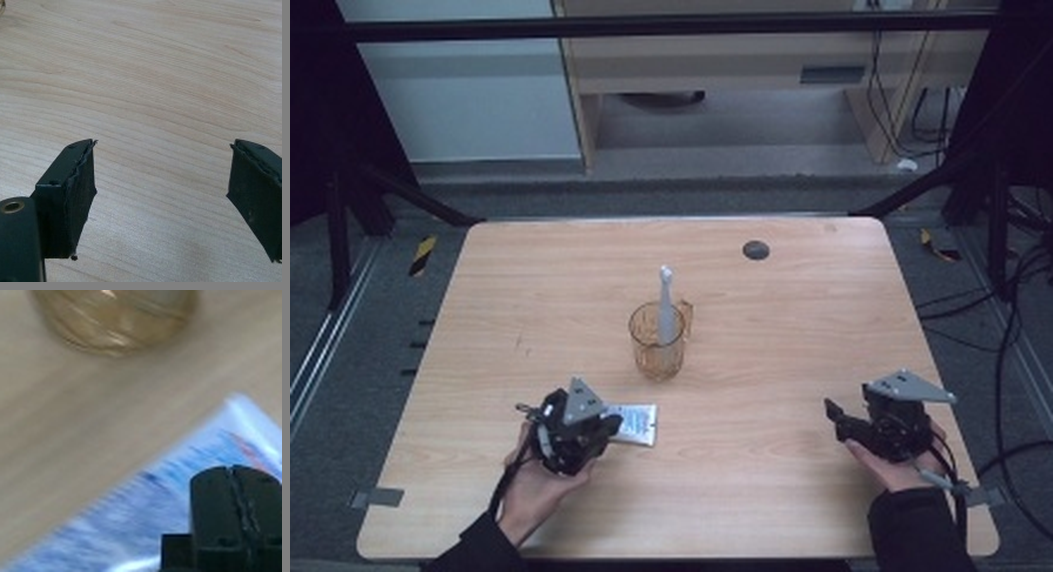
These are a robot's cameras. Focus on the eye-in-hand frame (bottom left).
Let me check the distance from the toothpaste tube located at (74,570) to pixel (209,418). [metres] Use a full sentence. distance from the toothpaste tube located at (74,570) to pixel (209,418) is roughly 0.073 metres
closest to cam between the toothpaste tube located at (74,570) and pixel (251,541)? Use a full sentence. In the comparison between the toothpaste tube located at (74,570) and pixel (251,541), the closer to the camera is pixel (251,541).
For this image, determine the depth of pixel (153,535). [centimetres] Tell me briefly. The distance from the camera to pixel (153,535) is 15.6 centimetres.
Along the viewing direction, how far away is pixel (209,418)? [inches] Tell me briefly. The range from the camera to pixel (209,418) is 7.1 inches.
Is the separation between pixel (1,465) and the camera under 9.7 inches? Yes.
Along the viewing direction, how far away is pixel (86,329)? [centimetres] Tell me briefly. The distance from the camera to pixel (86,329) is 19.6 centimetres.
